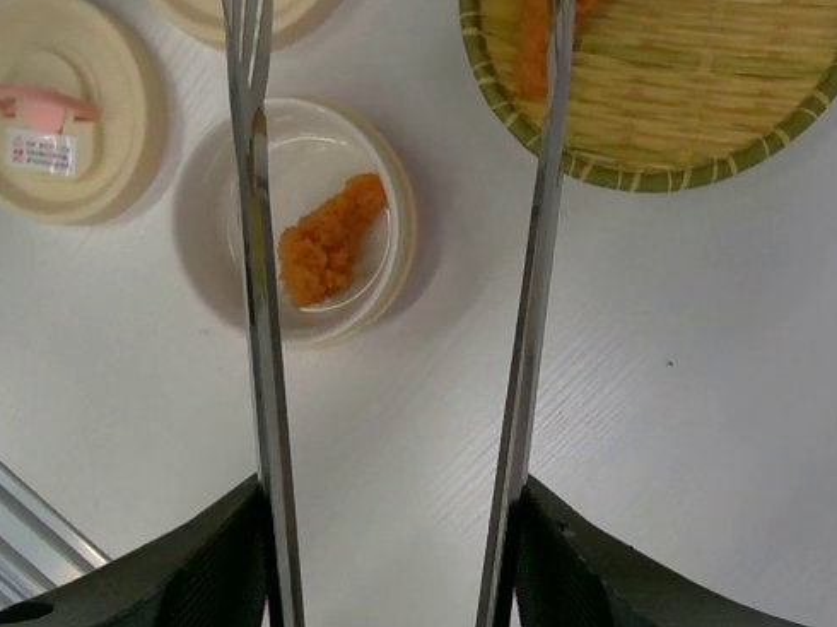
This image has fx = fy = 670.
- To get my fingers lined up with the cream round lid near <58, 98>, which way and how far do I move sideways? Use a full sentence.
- The off-center distance of the cream round lid near <58, 98> from the gripper centerline is 7 in left.
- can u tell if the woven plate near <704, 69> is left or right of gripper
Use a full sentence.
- In this image, the woven plate sits on the gripper's right.
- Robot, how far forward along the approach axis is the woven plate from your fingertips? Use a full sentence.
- Only counting the approach direction, the woven plate is forward of the fingertip plane by 9 in.
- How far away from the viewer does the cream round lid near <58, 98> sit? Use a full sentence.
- The camera sees the cream round lid near <58, 98> at a depth of 13 in.
